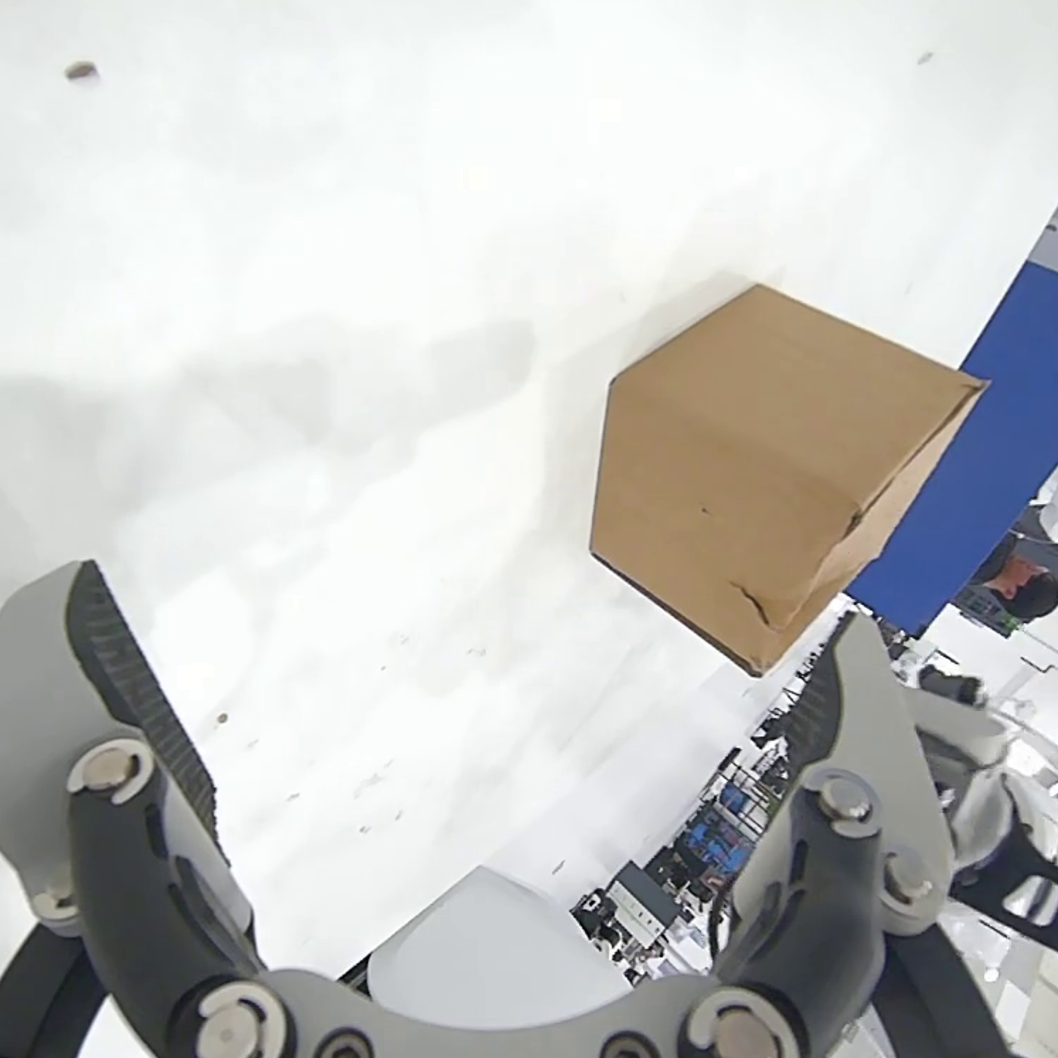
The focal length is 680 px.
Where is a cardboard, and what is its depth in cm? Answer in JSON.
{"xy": [769, 448], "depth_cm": 18.6}
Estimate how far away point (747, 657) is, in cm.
24.4
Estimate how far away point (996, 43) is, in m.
0.255
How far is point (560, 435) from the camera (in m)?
0.205
